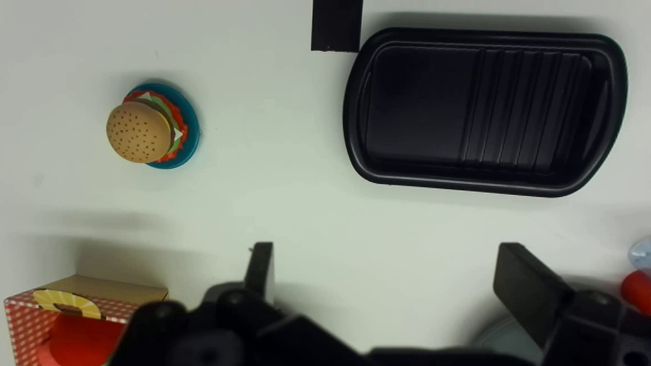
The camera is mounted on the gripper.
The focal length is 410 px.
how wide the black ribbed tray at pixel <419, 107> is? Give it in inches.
That'd be about 6.1 inches.
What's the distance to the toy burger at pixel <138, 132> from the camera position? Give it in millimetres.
430 millimetres from the camera.
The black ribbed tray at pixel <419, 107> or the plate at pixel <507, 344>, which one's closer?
Looks like the black ribbed tray.
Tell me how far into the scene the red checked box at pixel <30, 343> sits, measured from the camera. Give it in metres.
Roughly 0.528 metres.
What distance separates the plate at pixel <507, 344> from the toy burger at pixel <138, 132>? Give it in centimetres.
approx 49.7 centimetres
